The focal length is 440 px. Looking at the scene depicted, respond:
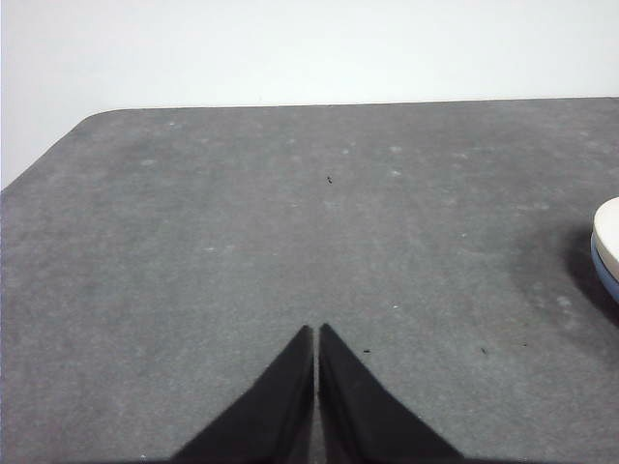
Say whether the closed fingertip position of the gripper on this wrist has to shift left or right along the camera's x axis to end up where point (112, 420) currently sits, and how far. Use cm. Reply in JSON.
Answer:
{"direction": "left", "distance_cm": 10.9}

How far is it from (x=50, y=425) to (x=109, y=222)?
211 mm

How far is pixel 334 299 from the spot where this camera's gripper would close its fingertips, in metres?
0.19

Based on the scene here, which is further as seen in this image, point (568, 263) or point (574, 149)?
point (574, 149)

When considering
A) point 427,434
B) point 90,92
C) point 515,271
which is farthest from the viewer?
point 90,92

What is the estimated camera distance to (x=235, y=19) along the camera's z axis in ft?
2.10

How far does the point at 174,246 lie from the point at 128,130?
0.31 meters

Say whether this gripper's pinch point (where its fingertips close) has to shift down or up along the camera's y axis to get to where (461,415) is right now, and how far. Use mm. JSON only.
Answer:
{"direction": "down", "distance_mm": 68}

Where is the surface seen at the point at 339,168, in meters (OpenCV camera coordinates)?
(0.027, -0.074, 0.505)

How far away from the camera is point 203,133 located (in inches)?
23.64

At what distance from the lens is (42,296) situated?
1.039 ft

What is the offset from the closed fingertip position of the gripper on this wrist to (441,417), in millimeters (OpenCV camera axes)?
(65, 69, 111)

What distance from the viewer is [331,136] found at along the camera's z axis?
594 mm

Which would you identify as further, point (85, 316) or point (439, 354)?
point (85, 316)

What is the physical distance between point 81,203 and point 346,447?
1.417 feet

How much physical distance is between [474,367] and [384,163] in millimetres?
303

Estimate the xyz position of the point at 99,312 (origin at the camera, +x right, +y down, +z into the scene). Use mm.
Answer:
(-149, 55, 303)

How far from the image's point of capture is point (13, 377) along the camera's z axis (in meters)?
0.26

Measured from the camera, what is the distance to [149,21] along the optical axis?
630mm

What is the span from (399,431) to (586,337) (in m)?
0.27

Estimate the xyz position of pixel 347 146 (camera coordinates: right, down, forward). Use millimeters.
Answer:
(40, -111, 563)

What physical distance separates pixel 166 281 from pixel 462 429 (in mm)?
224

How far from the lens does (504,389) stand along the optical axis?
250 millimetres

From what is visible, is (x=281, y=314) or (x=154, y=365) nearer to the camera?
(x=154, y=365)

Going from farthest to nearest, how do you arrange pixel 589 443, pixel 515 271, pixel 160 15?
1. pixel 160 15
2. pixel 515 271
3. pixel 589 443

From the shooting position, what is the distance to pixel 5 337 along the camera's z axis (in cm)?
28.3

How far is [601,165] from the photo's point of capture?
51.4 cm
